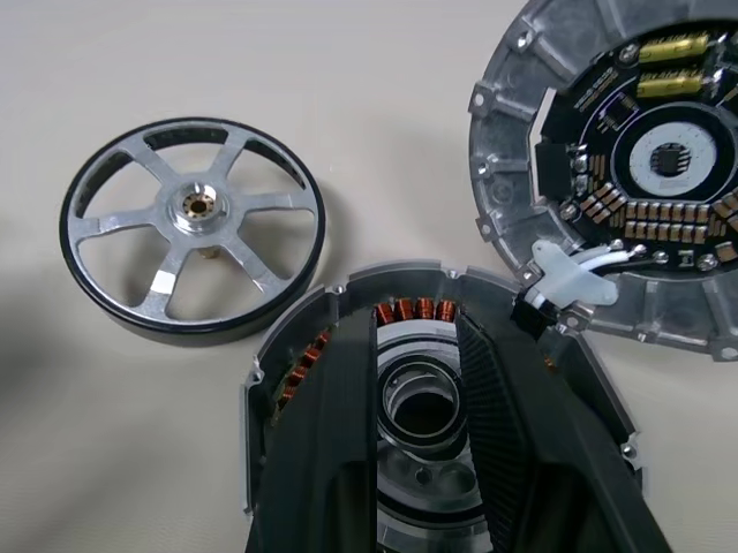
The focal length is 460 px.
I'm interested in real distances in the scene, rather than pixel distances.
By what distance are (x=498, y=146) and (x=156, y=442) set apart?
124 mm

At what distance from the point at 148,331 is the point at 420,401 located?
8.4cm

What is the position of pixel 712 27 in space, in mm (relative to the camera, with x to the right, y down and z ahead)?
(66, -47, 86)

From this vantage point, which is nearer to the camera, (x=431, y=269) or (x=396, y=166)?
(x=431, y=269)

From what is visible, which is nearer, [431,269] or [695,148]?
[695,148]

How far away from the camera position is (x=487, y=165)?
0.12 metres

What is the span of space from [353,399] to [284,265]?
104 mm

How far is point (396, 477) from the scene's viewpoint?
10.0 centimetres

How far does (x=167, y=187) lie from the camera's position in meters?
0.15

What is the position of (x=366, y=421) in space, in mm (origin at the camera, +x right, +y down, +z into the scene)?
(0, 21, 65)

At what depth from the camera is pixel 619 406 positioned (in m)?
0.11

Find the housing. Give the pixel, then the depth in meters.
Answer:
(426,404), 0.113 meters

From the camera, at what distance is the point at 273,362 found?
116 mm

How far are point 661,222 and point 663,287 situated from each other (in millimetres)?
15

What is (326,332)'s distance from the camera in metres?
0.13

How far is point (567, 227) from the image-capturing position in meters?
0.12

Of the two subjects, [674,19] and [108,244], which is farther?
[108,244]

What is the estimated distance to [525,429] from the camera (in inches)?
2.34
